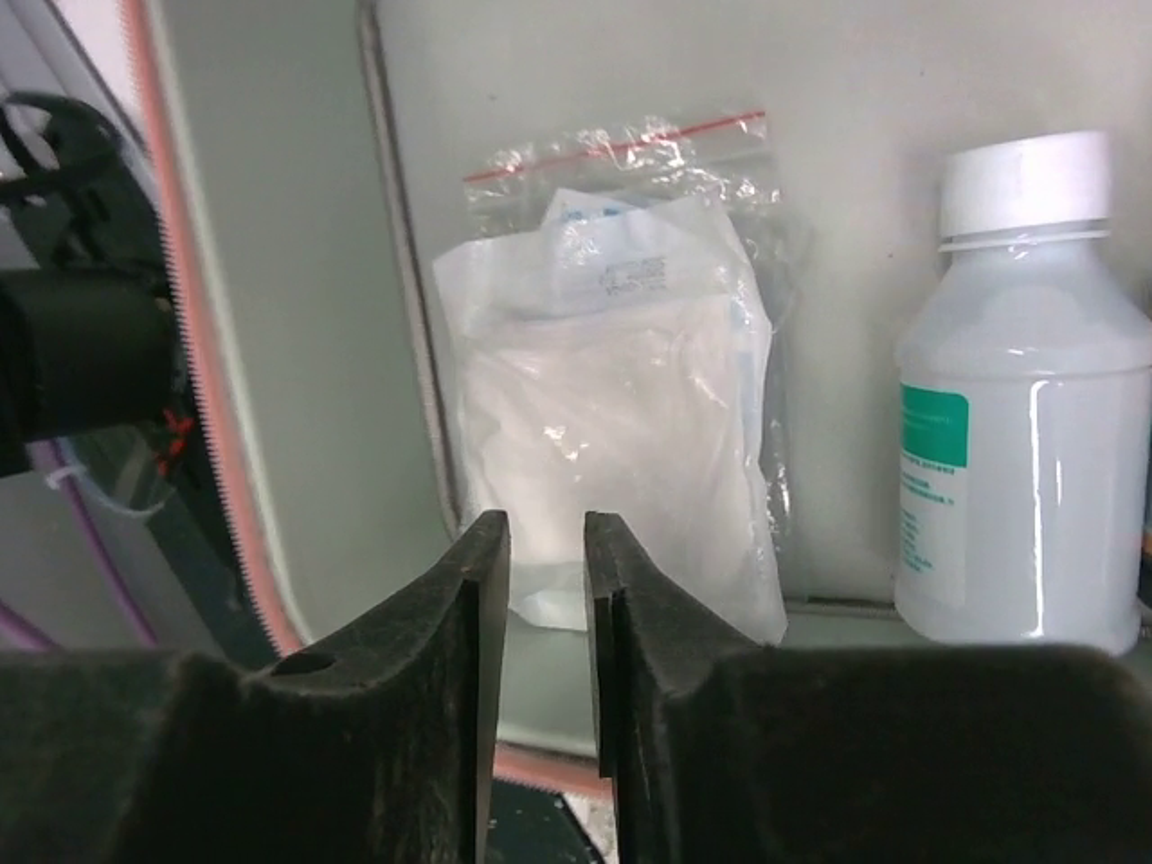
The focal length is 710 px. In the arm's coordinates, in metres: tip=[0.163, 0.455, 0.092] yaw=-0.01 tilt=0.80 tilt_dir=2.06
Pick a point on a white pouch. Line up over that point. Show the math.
White pouch: pixel (614, 333)
Where the gripper would land: (608, 484)
Gap right in the picture ≈ 0.001 m
Gap up in the picture ≈ 0.038 m
Picture right, in the arm's axes = (cos(yaw), sin(yaw)) = (cos(-0.01), sin(-0.01)) = (1.000, -0.010)
Picture up, in the arm's axes = (-sin(yaw), cos(yaw)) = (0.010, 1.000)
Move = gap right * picture right + gap up * picture up = 0.001 * (1.000, -0.010) + 0.038 * (0.010, 1.000) = (0.001, 0.038) m
Goal = tip + move = (0.163, 0.455) + (0.001, 0.038) = (0.164, 0.493) m
Distance to move = sqrt(0.001^2 + 0.038^2) = 0.038 m
Lined up before moving (within 0.02 m)? 0.038 >= 0.02, so no
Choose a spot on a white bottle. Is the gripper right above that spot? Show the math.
White bottle: pixel (1026, 359)
Where the gripper would land: (608, 484)
Gap right in the picture ≈ 0.086 m
Gap up in the picture ≈ 0.036 m
Picture right, in the arm's axes = (cos(yaw), sin(yaw)) = (cos(-0.01), sin(-0.01)) = (1.000, -0.010)
Picture up, in the arm's axes = (-sin(yaw), cos(yaw)) = (0.010, 1.000)
Move = gap right * picture right + gap up * picture up = 0.086 * (1.000, -0.010) + 0.036 * (0.010, 1.000) = (0.086, 0.035) m
Goal = tip + move = (0.163, 0.455) + (0.086, 0.035) = (0.249, 0.490) m
Distance to move = sqrt(0.086^2 + 0.035^2) = 0.093 m
Lined up (within 0.02 m)? 0.093 >= 0.02, so no
